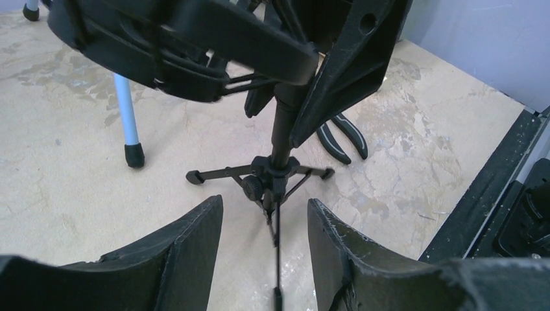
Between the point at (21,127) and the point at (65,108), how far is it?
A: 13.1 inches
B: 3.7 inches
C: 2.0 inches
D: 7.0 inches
C
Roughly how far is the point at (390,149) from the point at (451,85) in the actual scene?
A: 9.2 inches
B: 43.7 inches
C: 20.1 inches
A
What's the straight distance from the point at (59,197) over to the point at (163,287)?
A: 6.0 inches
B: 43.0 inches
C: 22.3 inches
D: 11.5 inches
D
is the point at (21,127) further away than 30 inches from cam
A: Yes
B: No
B
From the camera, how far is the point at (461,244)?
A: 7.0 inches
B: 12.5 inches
B
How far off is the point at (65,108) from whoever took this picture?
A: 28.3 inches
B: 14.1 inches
B
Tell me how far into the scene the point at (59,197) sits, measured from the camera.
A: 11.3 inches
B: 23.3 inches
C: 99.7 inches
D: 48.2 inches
A
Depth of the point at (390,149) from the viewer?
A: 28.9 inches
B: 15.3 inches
B
